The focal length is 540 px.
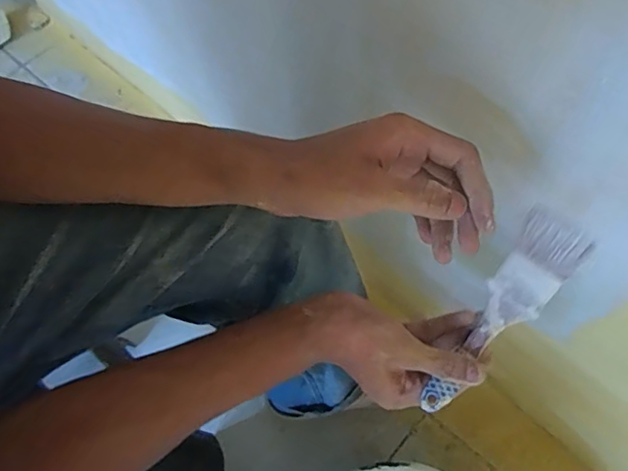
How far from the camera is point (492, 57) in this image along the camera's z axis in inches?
14.53

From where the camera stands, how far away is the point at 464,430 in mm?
848

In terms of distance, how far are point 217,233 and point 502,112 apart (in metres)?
0.23

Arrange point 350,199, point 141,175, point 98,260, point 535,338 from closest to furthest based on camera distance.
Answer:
point 350,199
point 141,175
point 98,260
point 535,338

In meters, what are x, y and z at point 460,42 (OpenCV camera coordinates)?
(0.106, -0.139, 0.380)

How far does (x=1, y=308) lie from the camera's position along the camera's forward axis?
39.0 cm

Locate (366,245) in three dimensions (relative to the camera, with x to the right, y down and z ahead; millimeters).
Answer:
(75, 14, 753)

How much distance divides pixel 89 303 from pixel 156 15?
0.55 meters

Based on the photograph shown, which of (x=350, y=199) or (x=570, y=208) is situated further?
(x=570, y=208)

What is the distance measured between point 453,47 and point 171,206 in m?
0.23

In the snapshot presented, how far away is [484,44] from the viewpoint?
1.200ft

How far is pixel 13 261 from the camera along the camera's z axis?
1.304 ft

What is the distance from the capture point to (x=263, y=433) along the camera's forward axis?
89.8 cm

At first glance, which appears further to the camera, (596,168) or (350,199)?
(596,168)

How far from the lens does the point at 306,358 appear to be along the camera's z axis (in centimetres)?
41.5

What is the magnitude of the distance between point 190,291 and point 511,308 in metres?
0.27

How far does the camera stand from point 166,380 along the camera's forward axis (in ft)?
1.30

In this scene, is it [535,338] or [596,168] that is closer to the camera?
[596,168]

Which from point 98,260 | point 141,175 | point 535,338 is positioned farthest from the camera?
point 535,338

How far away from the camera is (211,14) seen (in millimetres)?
674

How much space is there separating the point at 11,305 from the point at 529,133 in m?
0.39

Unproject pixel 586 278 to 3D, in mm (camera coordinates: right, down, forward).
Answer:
(246, 39, 467)

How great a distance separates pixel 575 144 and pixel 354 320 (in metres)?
0.21
